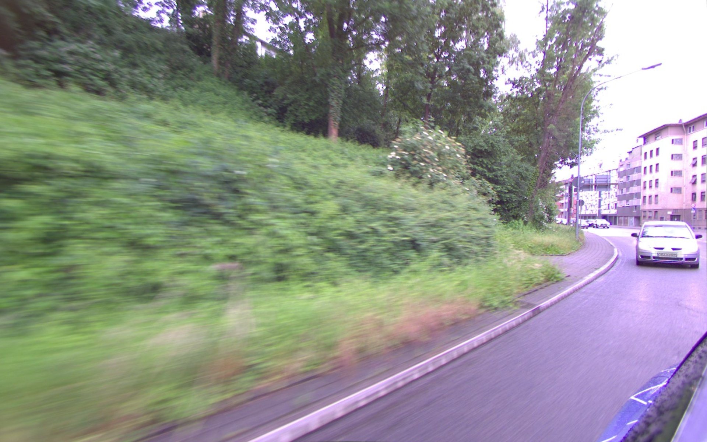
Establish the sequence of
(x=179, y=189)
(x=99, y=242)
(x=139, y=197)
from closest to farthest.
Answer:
1. (x=99, y=242)
2. (x=139, y=197)
3. (x=179, y=189)

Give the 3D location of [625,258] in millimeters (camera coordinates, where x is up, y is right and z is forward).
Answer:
(-1613, 11275, 14900)

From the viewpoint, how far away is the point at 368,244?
5.87m

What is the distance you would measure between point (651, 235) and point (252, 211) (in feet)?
47.4

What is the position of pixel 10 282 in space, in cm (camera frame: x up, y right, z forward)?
(-54, -290, 313)

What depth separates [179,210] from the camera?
173 inches

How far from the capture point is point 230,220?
4.73 metres

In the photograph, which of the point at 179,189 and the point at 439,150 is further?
the point at 439,150

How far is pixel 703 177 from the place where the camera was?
197 ft

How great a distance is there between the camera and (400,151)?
46.2ft

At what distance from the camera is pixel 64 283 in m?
3.36

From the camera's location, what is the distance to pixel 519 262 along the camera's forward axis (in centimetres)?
725

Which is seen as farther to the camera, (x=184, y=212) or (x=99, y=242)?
(x=184, y=212)

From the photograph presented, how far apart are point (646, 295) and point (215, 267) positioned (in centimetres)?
827

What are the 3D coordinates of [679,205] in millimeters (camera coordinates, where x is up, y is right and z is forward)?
(1897, 57976, 64071)

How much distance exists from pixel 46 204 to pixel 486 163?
21.7m

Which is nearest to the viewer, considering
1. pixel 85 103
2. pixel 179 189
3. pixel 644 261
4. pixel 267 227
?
pixel 179 189

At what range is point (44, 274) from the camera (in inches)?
136

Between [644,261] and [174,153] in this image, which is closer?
[174,153]

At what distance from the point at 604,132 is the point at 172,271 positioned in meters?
25.9

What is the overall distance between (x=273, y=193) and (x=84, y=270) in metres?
2.48

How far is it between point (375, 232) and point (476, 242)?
9.59 ft

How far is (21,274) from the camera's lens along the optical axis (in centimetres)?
330
